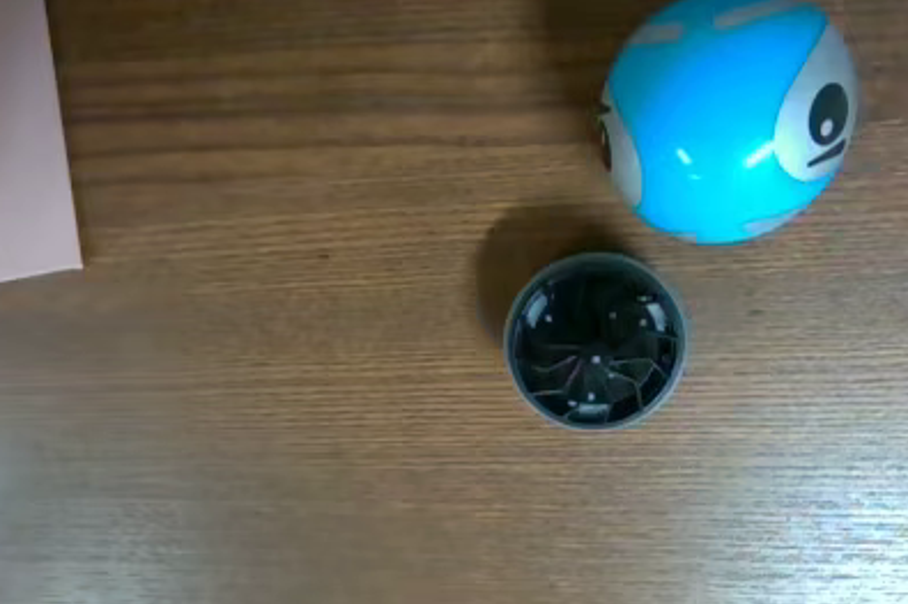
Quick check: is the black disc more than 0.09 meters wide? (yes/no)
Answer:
no
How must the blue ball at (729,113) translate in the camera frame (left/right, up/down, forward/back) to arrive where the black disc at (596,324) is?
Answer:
left: 0.021 meters, then down: 0.042 meters, then forward: 0.047 meters
